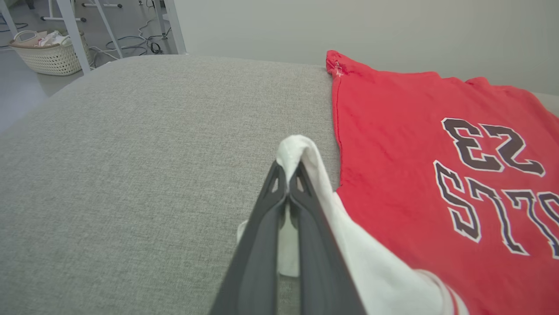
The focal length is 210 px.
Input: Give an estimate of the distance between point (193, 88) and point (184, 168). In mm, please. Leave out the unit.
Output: 136
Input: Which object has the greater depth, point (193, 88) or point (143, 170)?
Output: point (193, 88)
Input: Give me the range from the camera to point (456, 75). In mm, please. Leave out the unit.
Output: 538
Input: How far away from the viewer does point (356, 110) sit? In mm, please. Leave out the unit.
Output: 251
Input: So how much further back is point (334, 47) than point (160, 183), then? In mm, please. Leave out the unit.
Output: 373
